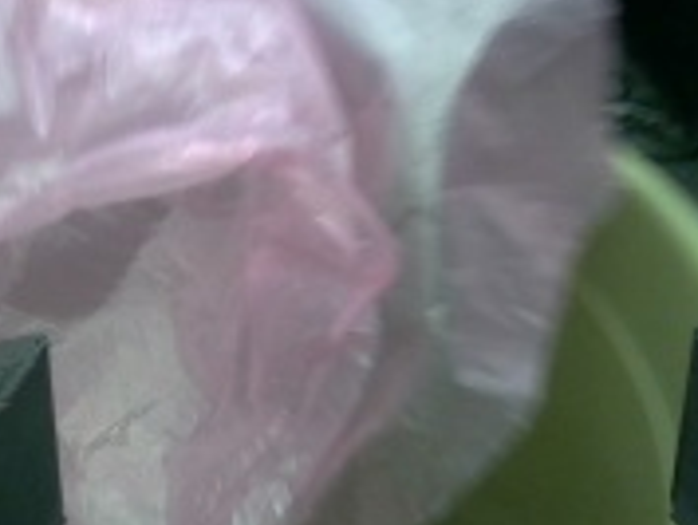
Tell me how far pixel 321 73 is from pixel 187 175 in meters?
0.03

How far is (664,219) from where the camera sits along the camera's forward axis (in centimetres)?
18.4

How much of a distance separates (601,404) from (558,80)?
0.293 feet

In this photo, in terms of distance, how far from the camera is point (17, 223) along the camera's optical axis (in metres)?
0.12

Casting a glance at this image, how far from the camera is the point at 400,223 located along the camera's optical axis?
4.79 inches

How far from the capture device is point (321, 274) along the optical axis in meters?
0.12

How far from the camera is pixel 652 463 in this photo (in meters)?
0.18

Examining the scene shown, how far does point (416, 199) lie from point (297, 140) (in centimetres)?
1.9

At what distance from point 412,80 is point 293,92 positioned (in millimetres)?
18

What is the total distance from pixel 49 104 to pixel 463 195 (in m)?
0.07

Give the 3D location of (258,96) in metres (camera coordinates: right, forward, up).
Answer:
(-0.014, 0.131, 0.025)

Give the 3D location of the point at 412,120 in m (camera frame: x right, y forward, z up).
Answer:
(0.009, 0.129, 0.021)

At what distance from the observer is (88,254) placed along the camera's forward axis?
0.405ft

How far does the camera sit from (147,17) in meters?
0.14

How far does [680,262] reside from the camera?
17.9 centimetres

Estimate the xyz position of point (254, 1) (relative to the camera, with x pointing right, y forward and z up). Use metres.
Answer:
(-0.015, 0.139, 0.041)

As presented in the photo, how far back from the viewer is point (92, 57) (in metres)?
0.13

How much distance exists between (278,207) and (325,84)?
2.5cm
